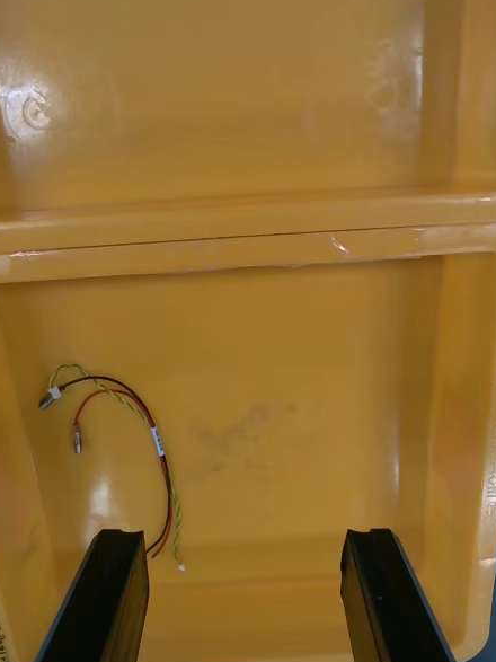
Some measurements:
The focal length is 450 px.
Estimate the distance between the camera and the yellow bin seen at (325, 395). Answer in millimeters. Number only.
323
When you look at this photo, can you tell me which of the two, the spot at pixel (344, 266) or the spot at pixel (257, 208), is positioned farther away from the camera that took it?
spot at pixel (344, 266)
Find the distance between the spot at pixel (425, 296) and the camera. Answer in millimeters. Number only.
304
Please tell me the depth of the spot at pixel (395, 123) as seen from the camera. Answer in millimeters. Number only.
272
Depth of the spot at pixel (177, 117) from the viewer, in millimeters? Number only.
266
